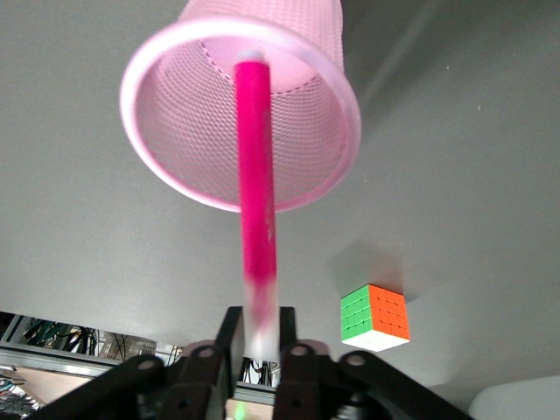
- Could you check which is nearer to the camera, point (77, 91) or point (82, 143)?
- Point (77, 91).
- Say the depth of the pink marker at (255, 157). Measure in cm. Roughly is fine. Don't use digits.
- Thirteen centimetres.
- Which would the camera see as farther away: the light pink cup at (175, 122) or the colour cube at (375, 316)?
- The colour cube.
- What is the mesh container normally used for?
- Holding pens and pencils
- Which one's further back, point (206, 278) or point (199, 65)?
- Point (206, 278).
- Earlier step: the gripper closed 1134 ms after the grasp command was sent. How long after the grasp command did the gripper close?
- 1134 ms
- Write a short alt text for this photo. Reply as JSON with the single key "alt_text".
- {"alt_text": "A black gripper holds a pink marker near a pink mesh cup, with a puzzle cube on the grey surface."}
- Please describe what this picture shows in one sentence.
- A black robot gripper holds a bright pink marker in front of a light pink mesh cup on a grey surface, with a green, orange and white puzzle cube off to the right.
